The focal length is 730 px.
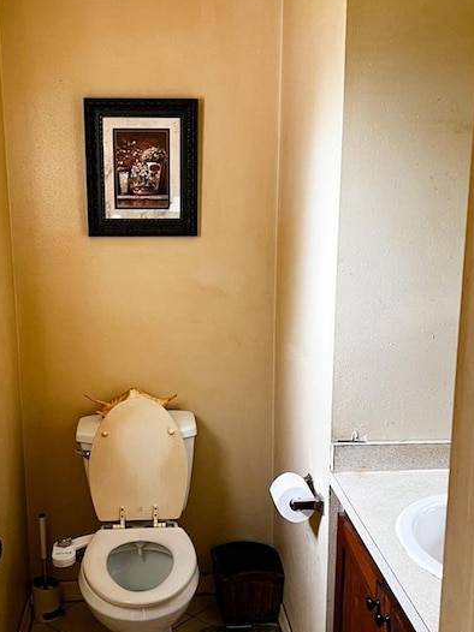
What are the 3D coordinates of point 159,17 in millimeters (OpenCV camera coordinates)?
(-266, -1013, 2504)

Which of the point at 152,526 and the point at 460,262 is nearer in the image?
the point at 460,262

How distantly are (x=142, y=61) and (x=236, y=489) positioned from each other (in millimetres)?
1624

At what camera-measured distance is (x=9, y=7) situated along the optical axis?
7.98 feet

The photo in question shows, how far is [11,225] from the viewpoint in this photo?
8.37 feet

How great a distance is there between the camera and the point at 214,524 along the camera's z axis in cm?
287

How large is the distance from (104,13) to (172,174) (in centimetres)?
58

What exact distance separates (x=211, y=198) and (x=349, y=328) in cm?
90

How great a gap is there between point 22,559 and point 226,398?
3.20 ft

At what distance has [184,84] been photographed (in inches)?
101

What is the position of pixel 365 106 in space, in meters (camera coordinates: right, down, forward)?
(0.32, -0.52, 1.87)

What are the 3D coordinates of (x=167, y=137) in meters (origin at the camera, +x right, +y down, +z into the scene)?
(-0.24, -0.62, 2.57)

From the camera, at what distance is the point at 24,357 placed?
2640 millimetres

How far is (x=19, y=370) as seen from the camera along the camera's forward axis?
8.66ft

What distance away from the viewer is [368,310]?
77.6 inches

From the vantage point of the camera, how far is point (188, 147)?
8.43ft

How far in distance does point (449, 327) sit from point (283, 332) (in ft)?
2.37

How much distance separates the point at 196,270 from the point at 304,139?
0.65 m

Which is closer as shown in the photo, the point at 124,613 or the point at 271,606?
the point at 124,613

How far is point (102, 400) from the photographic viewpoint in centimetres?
271

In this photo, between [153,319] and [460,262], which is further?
[153,319]
